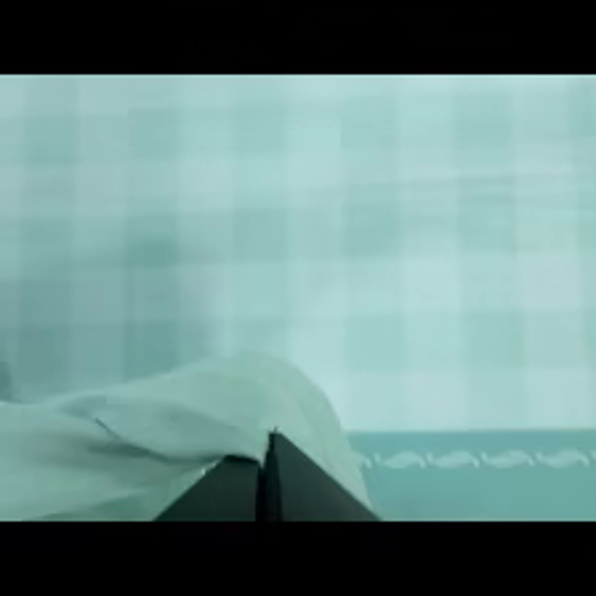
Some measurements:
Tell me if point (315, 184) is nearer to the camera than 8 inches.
No
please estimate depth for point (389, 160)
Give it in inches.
18.0
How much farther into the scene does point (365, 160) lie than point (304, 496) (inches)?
12.4
